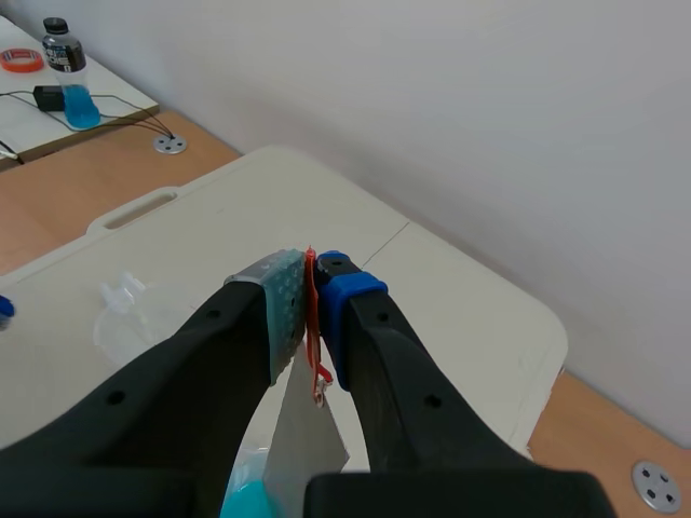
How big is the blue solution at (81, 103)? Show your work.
Physical size ≈ 9.4 cm
Opposite edges: (79, 85), (84, 129)
Size in the image = √((84 - 79)² + (129 - 85)²) = 44 px
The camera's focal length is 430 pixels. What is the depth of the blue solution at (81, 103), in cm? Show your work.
Distance from the camera = focal length × physical size / size in the image = 430 × 9.4 / 44 = 91.9 cm
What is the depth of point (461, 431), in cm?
6.0
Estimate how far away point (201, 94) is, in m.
0.981
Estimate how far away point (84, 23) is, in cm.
109.9
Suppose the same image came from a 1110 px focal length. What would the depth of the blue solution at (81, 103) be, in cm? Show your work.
Distance from the camera = focal length × physical size / size in the image = 1110 × 9.4 / 44 = 237.1 cm
